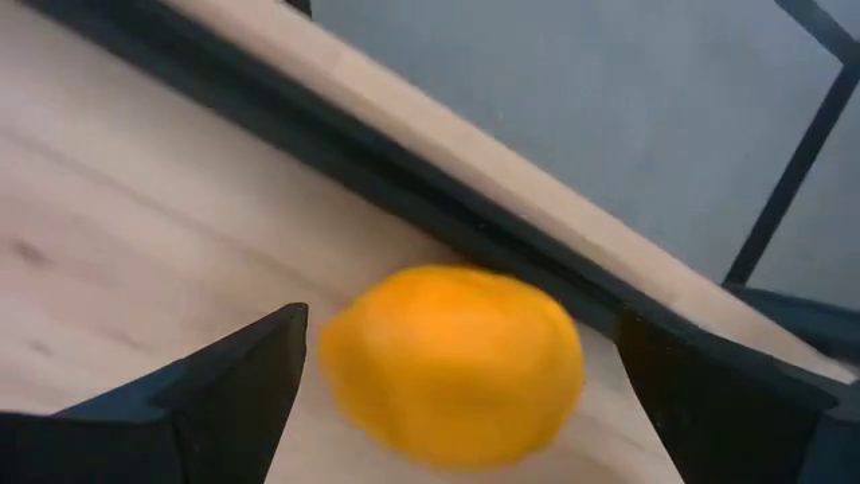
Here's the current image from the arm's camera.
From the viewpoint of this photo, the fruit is 0.11 meters away.
